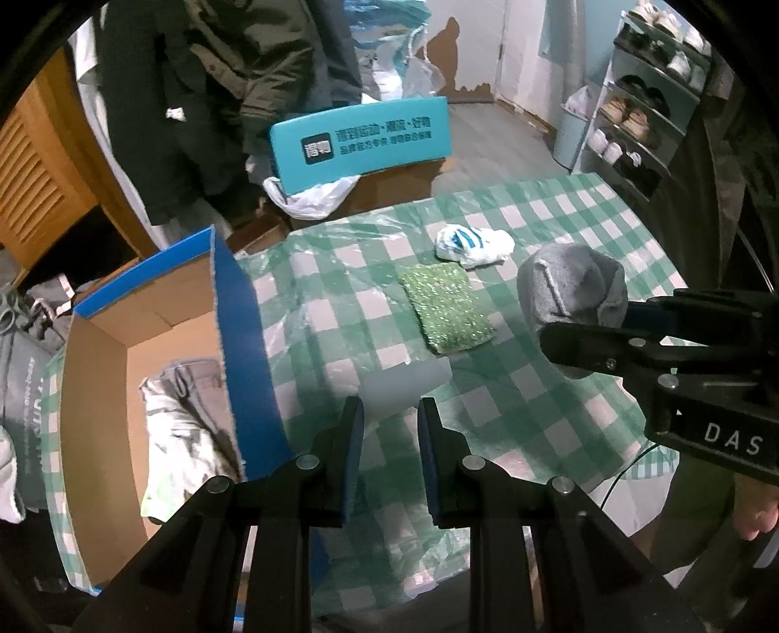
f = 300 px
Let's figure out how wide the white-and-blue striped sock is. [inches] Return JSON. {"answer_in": 1.8}
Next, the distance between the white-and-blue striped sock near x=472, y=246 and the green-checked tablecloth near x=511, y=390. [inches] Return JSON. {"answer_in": 6.1}
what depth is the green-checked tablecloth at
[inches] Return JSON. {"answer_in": 10.8}
